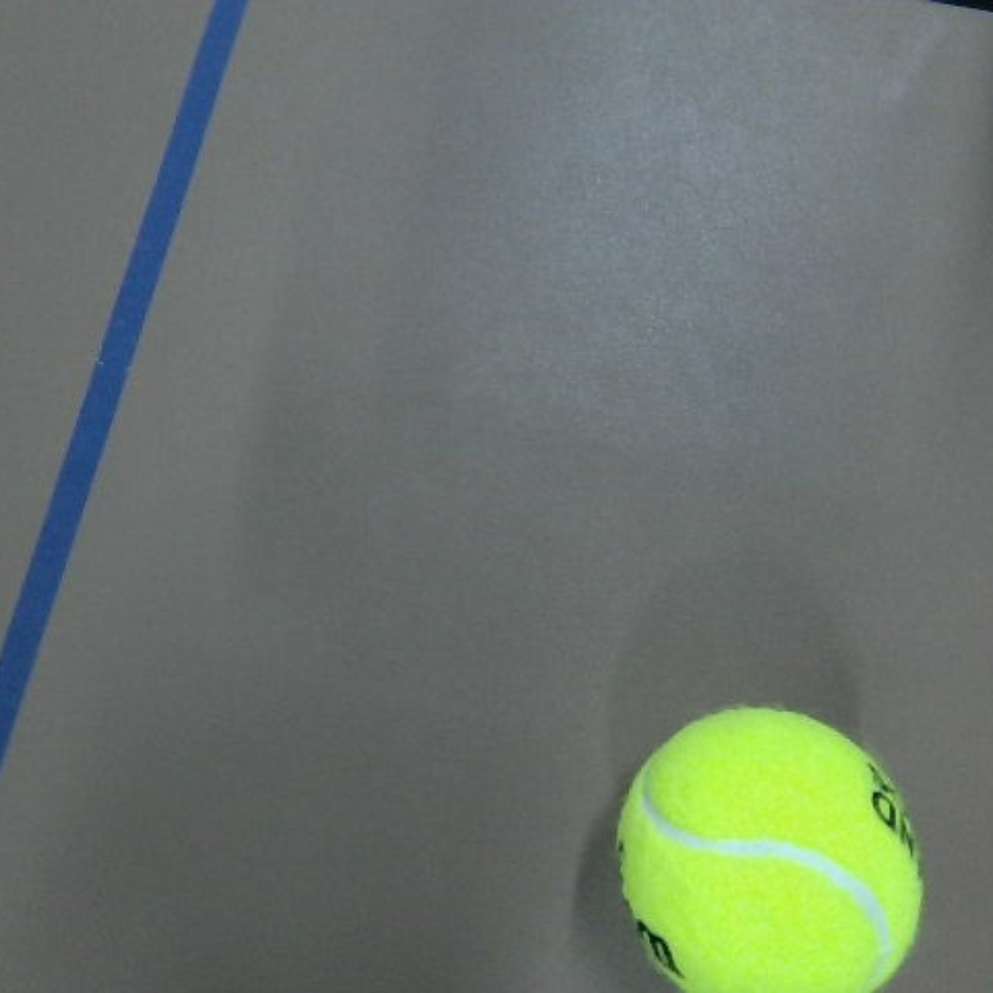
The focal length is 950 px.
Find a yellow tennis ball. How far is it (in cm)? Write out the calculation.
Position in the image: (768, 849)
Edge pixels: (619, 850), (917, 850)
Apparent size = 917 − 619 = 298 px
Real size ≈ 6.5 cm
Depth = focal length × real size ÷ apparent size = 950 × 6.5 ÷ 298 = 20.7 cm
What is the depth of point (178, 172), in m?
0.29
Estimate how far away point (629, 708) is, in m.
0.27
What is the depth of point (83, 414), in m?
0.28
